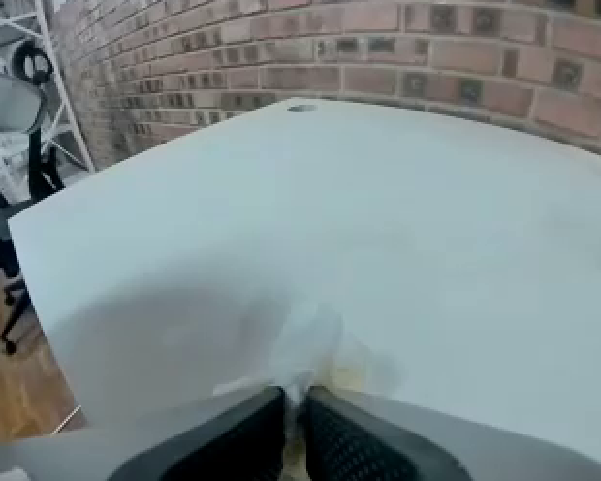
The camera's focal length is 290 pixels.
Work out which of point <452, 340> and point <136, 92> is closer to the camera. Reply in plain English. When point <452, 340> and point <136, 92> are compared by distance to the camera, the closer is point <452, 340>.
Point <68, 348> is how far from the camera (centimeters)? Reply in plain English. Measured from the camera, point <68, 348> is 14.4 cm away.
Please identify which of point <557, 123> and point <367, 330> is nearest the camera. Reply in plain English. Between point <557, 123> and point <367, 330>, the lens is nearest to point <367, 330>.
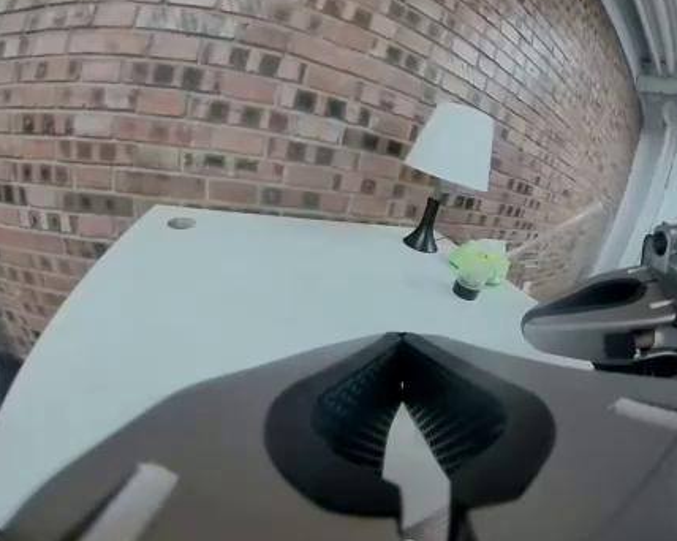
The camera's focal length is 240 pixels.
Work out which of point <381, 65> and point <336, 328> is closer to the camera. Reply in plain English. When point <381, 65> and point <336, 328> are compared by distance to the camera, the closer is point <336, 328>.
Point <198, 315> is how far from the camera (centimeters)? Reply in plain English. Measured from the camera, point <198, 315> is 29.1 cm away.
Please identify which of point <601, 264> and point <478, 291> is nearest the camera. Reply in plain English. Between point <601, 264> and point <478, 291>, the lens is nearest to point <478, 291>.
